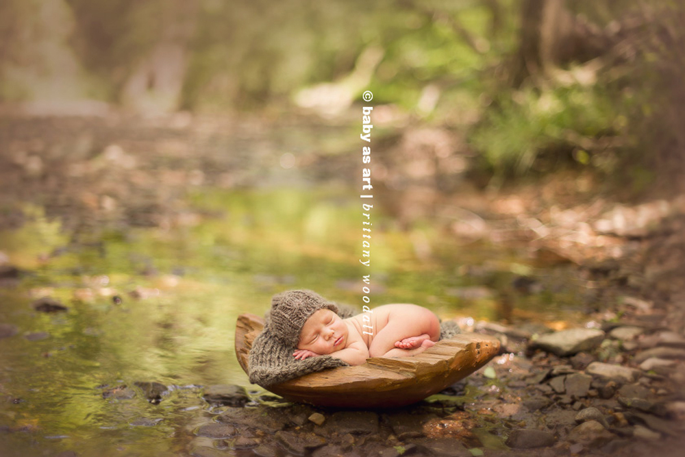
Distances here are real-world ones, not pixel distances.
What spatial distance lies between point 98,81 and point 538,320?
15219 millimetres

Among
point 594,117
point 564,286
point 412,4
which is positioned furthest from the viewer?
point 412,4

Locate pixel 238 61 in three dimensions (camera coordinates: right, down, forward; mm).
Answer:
(-2984, -4774, 17094)

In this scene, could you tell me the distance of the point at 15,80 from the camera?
45.1ft

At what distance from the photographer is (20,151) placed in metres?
8.23

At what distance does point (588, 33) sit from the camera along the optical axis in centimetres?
674

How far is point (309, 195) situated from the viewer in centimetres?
773

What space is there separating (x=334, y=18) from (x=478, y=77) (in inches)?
305

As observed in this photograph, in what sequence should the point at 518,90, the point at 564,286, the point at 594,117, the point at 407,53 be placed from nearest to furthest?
the point at 564,286, the point at 594,117, the point at 518,90, the point at 407,53

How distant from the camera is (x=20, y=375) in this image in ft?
7.78

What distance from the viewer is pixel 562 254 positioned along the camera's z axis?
15.9 feet

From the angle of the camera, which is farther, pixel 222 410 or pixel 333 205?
pixel 333 205

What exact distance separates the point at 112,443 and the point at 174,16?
1668cm

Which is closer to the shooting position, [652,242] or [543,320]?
[543,320]

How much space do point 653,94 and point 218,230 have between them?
363 cm

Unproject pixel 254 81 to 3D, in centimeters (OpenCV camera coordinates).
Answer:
(-254, -423, 1725)

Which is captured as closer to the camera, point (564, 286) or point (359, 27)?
point (564, 286)

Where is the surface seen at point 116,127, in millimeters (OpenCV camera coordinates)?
(-4346, -1952, 11523)

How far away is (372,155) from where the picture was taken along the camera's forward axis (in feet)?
31.1

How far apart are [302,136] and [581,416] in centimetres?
1028

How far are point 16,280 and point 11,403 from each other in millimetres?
1621

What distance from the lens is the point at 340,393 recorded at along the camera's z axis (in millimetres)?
2059

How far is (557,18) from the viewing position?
7.09 meters
